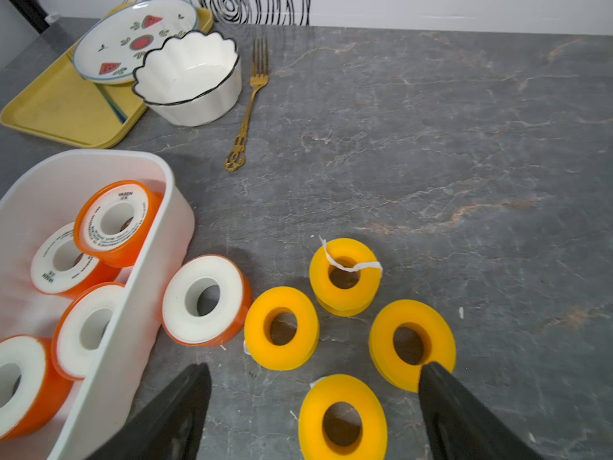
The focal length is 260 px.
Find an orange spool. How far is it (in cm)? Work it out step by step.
Pixel: (115, 217)
Opposite edges: (98, 258), (132, 180)
Apparent size = √((132 - 98)² + (258 - 180)²) = 85 px
Physical size ≈ 7.1 cm
Distance from the camera = focal length × physical size / apparent size = 260 × 7.1 / 85 = 21.7 cm
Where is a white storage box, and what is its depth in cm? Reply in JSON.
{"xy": [72, 174], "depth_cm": 26.3}
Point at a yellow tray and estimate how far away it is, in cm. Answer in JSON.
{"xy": [62, 110], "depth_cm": 38.6}
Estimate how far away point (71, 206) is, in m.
0.277
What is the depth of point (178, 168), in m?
0.316
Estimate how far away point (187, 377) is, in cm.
8.3
